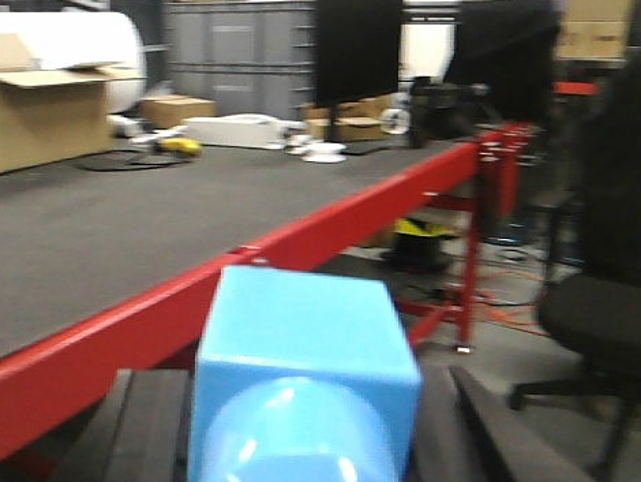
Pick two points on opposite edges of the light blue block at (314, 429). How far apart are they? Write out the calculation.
Actual size ≈ 3.0 cm
Endpoints: (190, 423), (413, 434)
Size in pixels = √((413 - 190)² + (434 - 423)²) = 223 px
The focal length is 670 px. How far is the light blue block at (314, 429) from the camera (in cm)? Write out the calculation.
Distance from the camera = focal length · actual size / size in pixels = 670 · 3.0 / 223 = 9.0 cm
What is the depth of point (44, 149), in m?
1.78
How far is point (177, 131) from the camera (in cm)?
211.2
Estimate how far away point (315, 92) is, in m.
1.78
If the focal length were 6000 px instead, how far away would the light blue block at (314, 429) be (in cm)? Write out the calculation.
Distance from the camera = focal length · actual size / size in pixels = 6000 · 3.0 / 223 = 80.7 cm
